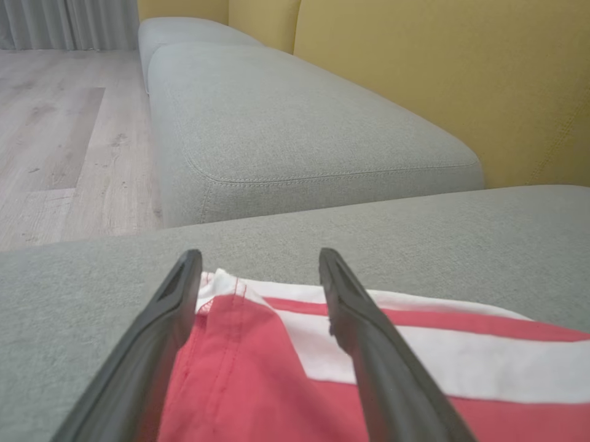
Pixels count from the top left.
Give me the depth of the spot at (x=51, y=374). Give it in cm. Answer in a sentence.
Relative to the camera, the spot at (x=51, y=374) sits at a depth of 12.3 cm.

Give me the depth of the spot at (x=583, y=199). Give it in cm. Answer in a sentence.
Relative to the camera, the spot at (x=583, y=199) sits at a depth of 41.9 cm.

Give me the depth of the spot at (x=475, y=328). Give it in cm. Answer in a sentence.
Relative to the camera, the spot at (x=475, y=328) sits at a depth of 17.5 cm.

Give me the depth of the spot at (x=176, y=190). Give it in cm. Answer in a sentence.
Relative to the camera, the spot at (x=176, y=190) sits at a depth of 43.5 cm.

